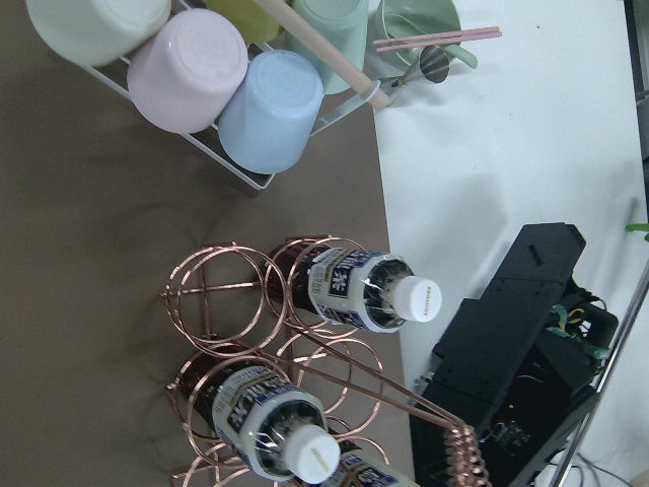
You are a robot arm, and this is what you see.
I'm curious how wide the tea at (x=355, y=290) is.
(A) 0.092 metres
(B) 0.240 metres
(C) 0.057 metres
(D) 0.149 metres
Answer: C
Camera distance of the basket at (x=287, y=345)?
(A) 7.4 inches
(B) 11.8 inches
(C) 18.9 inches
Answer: C
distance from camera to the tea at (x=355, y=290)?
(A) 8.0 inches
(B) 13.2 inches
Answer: B
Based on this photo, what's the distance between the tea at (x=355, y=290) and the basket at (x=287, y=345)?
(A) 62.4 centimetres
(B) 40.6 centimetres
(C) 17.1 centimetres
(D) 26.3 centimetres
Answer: C
